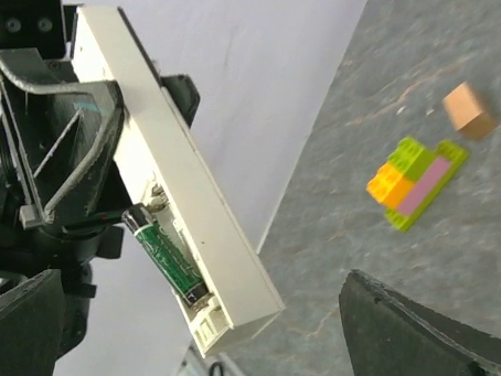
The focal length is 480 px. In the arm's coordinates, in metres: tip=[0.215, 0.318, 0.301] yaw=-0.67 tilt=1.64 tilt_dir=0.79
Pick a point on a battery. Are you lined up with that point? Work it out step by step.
Battery: pixel (181, 274)
Going straight down, the gripper lands at: (204, 279)
Error right in the picture ≈ -0.011 m
Error up in the picture ≈ 0.011 m
Picture right, in the arm's axes = (cos(yaw), sin(yaw)) = (cos(-0.67), sin(-0.67)) = (0.784, -0.621)
Picture up, in the arm's axes = (-sin(yaw), cos(yaw)) = (0.621, 0.784)
Move = error right × picture right + error up × picture up = -0.011 × (0.784, -0.621) + 0.011 × (0.621, 0.784) = (-0.002, 0.015) m
New position = tip + move = (0.215, 0.318) + (-0.002, 0.015) = (0.213, 0.333) m
Distance to move = √((-0.002)² + 0.015²) = 0.015 m
Lined up (within 0.02 m)? 0.015 < 0.02, so yes
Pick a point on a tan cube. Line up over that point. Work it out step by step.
Tan cube: pixel (471, 118)
Going straight down, the gripper lands at: (204, 279)
Error right in the picture ≈ 0.034 m
Error up in the picture ≈ 0.279 m
Picture right, in the arm's axes = (cos(yaw), sin(yaw)) = (cos(-0.67), sin(-0.67)) = (0.784, -0.621)
Picture up, in the arm's axes = (-sin(yaw), cos(yaw)) = (0.621, 0.784)
Move = error right × picture right + error up × picture up = 0.034 × (0.784, -0.621) + 0.279 × (0.621, 0.784) = (0.200, 0.198) m
New position = tip + move = (0.215, 0.318) + (0.200, 0.198) = (0.415, 0.516) m
Distance to move = √(0.200² + 0.198²) = 0.281 m
Already lined up (within 0.02 m)? 0.281 ≥ 0.02, so no
